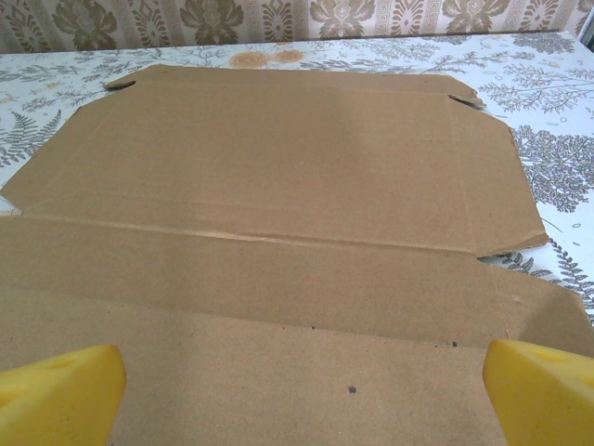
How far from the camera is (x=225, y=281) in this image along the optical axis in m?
0.198

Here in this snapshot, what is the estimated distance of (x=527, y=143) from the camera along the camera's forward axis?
0.868 feet

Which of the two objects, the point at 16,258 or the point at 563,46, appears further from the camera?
the point at 563,46

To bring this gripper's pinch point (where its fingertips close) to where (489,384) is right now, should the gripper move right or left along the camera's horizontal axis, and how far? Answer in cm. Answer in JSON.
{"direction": "right", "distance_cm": 4.7}

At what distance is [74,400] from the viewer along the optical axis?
75mm

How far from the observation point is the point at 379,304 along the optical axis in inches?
7.26

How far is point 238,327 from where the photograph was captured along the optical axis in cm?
17.9

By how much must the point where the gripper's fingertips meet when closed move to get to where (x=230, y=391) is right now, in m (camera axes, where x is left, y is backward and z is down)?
(0.032, -0.066, 0.039)

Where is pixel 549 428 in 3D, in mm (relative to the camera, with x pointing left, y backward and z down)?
(-50, -71, 41)

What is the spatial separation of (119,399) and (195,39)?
41.3 centimetres

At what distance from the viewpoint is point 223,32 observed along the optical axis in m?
0.404

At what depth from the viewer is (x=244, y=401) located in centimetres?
15.6

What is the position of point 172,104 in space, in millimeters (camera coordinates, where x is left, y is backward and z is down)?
(112, -317, -104)

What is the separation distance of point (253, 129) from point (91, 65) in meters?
0.223

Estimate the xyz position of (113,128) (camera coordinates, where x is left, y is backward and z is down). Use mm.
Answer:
(153, -297, -77)

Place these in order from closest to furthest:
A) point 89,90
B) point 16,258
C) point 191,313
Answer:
point 191,313, point 16,258, point 89,90

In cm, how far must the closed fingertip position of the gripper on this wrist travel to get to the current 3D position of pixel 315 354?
8.0

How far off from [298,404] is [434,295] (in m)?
0.087

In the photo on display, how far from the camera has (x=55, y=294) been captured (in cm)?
19.6

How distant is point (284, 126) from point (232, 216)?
99 millimetres

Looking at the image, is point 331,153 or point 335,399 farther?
point 331,153

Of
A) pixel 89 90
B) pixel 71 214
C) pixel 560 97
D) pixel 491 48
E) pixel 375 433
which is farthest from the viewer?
pixel 491 48

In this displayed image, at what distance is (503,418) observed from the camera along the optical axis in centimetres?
8.6

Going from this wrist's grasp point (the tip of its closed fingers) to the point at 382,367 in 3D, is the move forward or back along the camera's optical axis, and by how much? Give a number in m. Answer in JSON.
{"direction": "forward", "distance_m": 0.070}

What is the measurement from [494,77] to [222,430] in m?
0.354

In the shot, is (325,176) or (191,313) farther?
(325,176)

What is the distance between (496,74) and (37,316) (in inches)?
15.61
